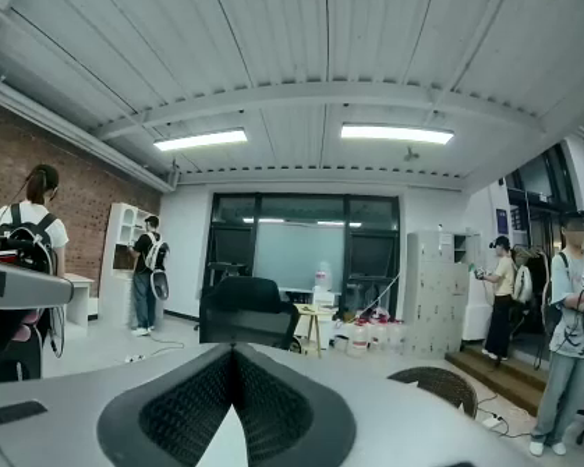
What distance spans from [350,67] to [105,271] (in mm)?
4044

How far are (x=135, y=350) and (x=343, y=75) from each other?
3.61 meters

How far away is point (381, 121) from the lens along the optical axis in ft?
8.04

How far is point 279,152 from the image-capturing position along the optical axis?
325.9cm

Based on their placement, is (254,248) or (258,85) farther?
(254,248)

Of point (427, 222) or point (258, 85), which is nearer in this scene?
point (258, 85)

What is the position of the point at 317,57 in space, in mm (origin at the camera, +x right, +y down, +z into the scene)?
(303, -1528, 1616)

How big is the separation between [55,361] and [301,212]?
13.638ft

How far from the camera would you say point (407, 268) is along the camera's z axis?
3.33 m

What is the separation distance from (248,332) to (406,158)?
102.46 inches

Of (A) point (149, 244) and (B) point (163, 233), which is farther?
(B) point (163, 233)

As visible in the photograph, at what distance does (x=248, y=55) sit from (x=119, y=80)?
4.628 feet

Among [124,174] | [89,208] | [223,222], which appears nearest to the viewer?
[89,208]

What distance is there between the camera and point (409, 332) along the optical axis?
297.9 cm

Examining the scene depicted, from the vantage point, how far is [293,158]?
3.45 m

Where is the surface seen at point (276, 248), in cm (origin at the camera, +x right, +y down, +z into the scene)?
(-27.6, 28.3, 394.1)

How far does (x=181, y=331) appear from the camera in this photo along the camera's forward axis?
2.76 metres

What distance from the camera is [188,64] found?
1531mm

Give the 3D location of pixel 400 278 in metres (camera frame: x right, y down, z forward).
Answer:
(1.865, 0.729, 3.563)

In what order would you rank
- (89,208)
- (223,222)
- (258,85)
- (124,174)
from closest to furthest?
(258,85), (89,208), (124,174), (223,222)

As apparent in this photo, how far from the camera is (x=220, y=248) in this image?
4026 mm

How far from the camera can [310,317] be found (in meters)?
2.70

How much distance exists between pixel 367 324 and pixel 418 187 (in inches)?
96.34
